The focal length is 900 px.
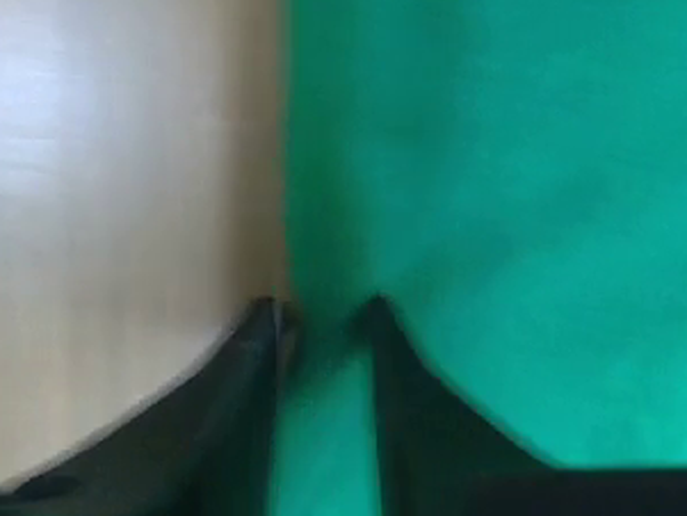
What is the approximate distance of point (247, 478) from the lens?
3.88 inches

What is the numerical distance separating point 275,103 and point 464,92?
0.03 meters

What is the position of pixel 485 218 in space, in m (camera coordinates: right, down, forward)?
(0.022, -0.006, 0.141)

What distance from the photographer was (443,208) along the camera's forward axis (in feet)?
0.46

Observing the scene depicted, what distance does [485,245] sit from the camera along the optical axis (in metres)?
0.14

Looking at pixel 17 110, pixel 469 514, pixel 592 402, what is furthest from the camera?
pixel 592 402

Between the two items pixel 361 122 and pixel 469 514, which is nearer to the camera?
pixel 469 514

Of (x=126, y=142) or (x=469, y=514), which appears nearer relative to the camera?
(x=469, y=514)

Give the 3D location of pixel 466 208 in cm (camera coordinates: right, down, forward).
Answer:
(1.9, -0.8, 14.0)

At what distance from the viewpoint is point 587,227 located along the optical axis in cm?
14.2

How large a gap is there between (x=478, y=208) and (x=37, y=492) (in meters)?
0.08

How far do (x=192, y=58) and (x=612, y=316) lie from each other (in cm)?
8.0

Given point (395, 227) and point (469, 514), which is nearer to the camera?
point (469, 514)

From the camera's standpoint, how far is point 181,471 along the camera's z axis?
80 millimetres

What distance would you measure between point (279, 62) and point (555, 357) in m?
0.07

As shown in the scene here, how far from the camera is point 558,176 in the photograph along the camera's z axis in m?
0.14

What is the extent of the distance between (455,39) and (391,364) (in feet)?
0.16

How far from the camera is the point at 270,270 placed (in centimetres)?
14.9

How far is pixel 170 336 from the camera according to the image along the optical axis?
152mm

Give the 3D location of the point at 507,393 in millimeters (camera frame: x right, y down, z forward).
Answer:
(28, 23, 157)

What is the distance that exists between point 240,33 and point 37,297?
0.06 meters

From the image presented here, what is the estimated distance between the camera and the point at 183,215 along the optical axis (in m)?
0.14

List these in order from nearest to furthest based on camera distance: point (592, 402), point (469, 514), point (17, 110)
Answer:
point (469, 514) → point (17, 110) → point (592, 402)
